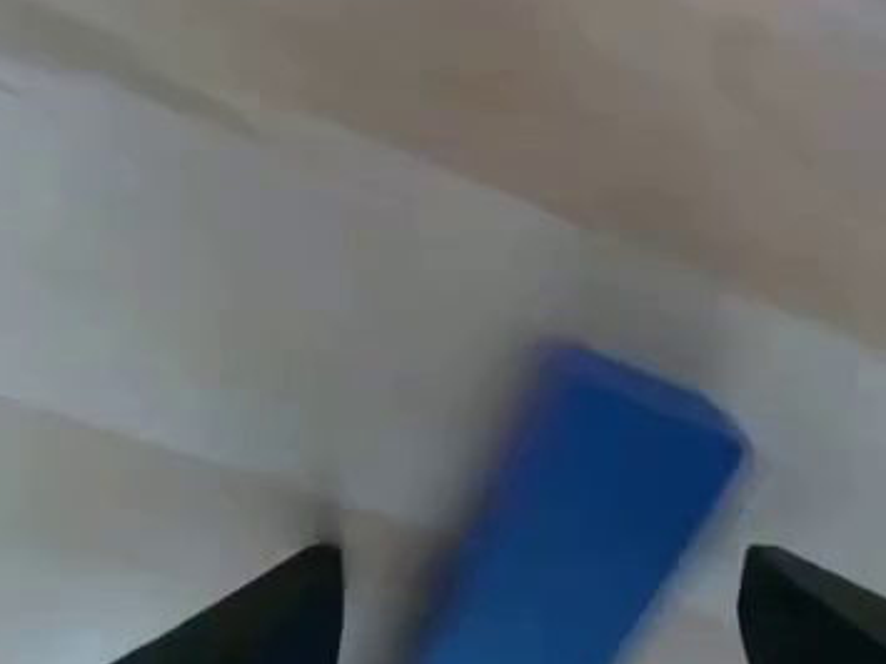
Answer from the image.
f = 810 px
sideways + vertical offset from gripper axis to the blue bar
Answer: 0.1 centimeters right / 0.2 centimeters down
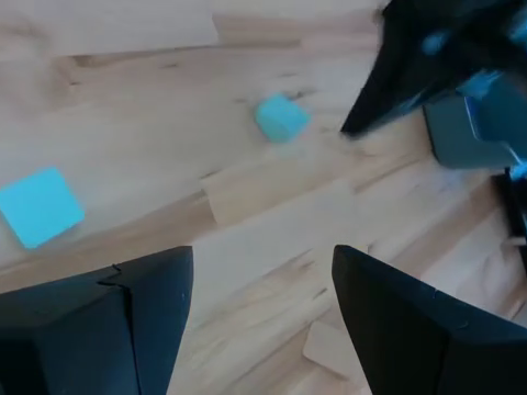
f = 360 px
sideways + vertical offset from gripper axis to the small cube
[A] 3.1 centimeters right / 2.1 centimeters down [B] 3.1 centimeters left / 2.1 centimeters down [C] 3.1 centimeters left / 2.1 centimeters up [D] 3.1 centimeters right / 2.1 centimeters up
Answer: [D]
